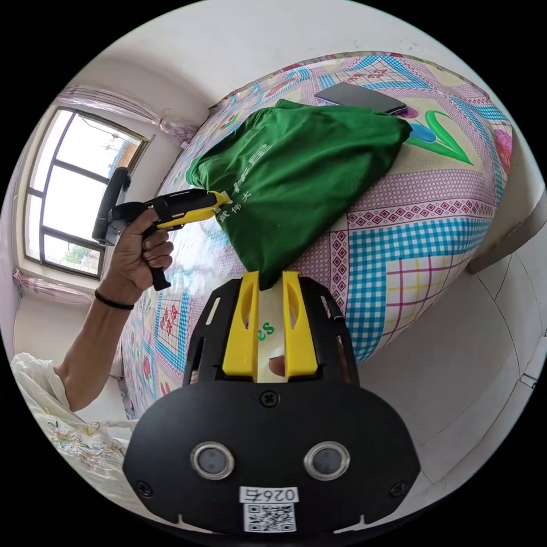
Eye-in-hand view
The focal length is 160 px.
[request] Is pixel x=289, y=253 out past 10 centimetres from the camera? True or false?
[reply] True
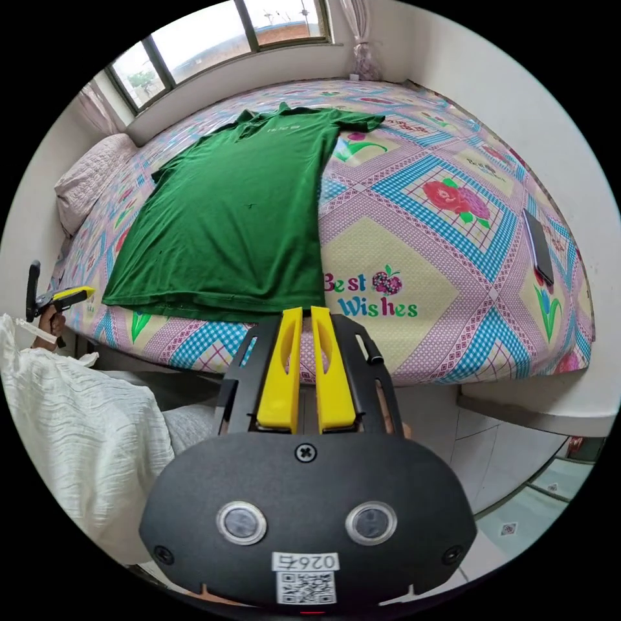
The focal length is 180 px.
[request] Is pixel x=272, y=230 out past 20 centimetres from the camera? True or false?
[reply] True
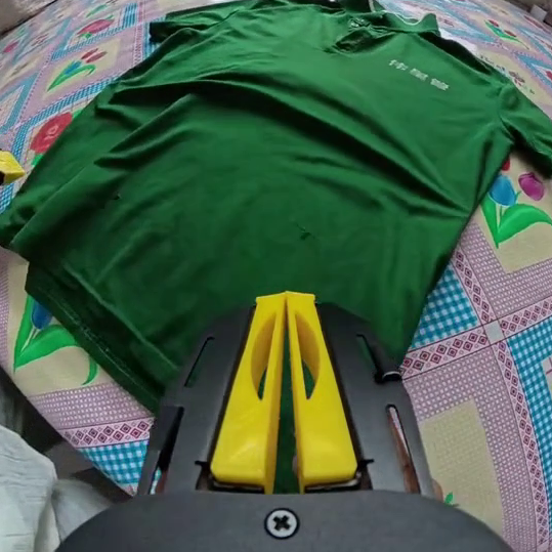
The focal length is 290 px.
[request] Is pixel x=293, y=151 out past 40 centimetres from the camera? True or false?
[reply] False
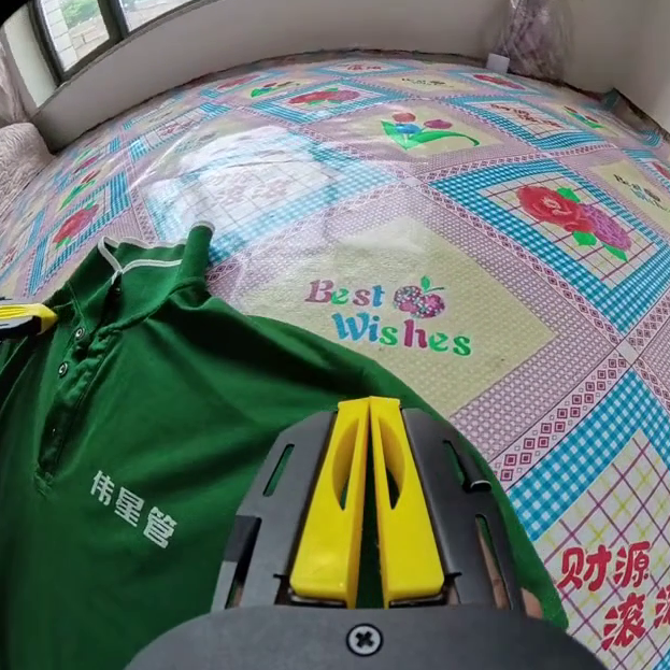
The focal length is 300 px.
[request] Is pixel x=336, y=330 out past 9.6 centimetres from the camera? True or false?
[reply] True
